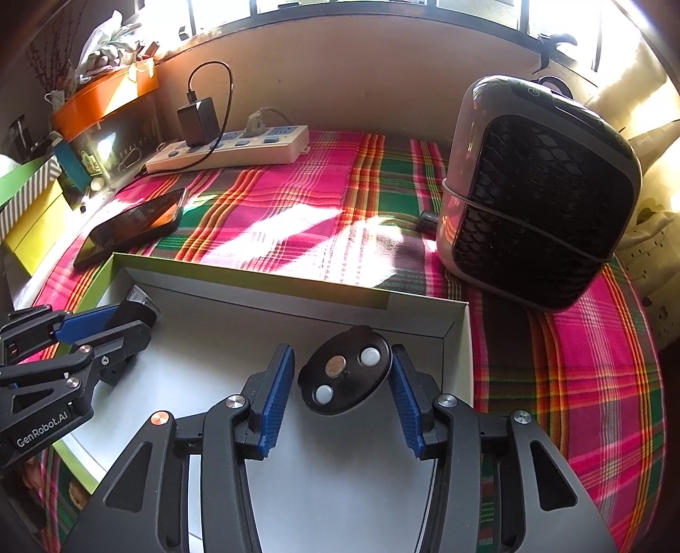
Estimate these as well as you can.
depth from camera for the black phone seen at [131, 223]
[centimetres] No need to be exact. ~21 centimetres.
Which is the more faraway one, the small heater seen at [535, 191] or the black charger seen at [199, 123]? The black charger.
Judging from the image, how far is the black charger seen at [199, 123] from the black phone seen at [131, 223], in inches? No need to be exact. ~6 inches.
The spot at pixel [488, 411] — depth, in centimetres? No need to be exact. ~11 centimetres.
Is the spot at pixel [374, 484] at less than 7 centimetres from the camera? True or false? False.
